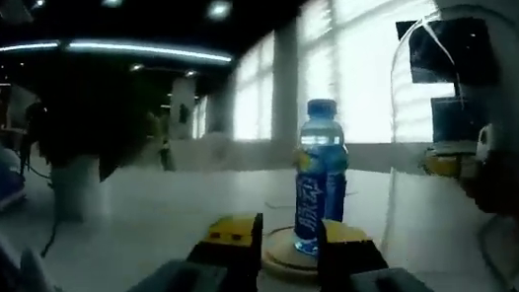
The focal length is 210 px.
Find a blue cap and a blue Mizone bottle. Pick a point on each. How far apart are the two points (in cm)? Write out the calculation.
Blue cap: at (318, 109), depth: about 27.6 cm
Blue Mizone bottle: at (323, 154), depth: about 25.3 cm
Offset in the image plane: about 5.8 cm
Depth offset = 27.6 - 25.3 = 2.3 cm
Distance = sqrt(offset in the image plane^2 + depth offset^2) = sqrt(5.8^2 + 2.3^2) = 6.2 cm
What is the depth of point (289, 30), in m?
2.987
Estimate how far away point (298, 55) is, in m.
2.745
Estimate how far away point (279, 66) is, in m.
3.156
